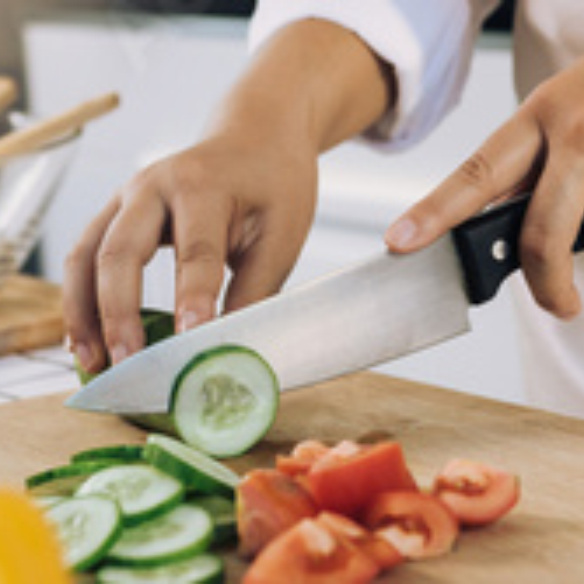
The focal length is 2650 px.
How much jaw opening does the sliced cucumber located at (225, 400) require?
4.6 cm
